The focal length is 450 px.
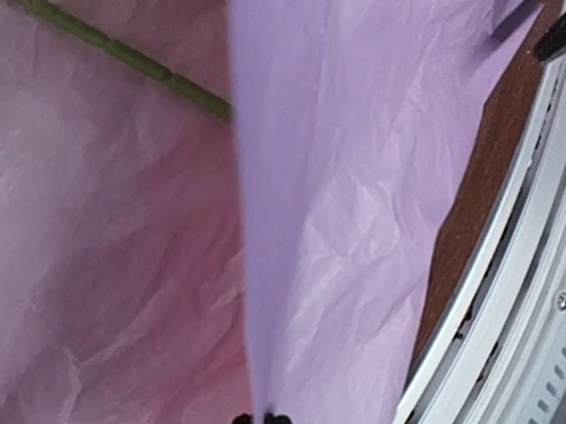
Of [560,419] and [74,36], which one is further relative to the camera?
[560,419]

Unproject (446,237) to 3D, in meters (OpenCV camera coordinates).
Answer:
(0.069, 0.011, 0.181)

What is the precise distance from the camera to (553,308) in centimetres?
21.0

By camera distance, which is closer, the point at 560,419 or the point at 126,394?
the point at 126,394

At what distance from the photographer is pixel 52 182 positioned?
0.114 metres

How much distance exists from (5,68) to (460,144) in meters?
0.164

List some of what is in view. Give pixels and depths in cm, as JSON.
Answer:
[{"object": "paper", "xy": [351, 140], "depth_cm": 14.1}]

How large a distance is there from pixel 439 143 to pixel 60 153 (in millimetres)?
132

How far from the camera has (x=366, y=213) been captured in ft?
0.477

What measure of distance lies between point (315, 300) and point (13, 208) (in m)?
0.096

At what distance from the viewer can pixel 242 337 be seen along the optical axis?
138 millimetres

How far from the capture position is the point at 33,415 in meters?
0.109

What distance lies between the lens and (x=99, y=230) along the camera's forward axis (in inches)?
4.72

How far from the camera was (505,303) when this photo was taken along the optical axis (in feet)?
0.644

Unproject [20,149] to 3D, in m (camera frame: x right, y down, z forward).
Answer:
(-0.074, -0.018, 0.110)

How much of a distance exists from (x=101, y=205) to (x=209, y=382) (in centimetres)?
6.5

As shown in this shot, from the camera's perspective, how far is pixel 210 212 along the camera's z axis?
0.439 ft

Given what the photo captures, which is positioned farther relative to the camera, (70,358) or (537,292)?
(537,292)
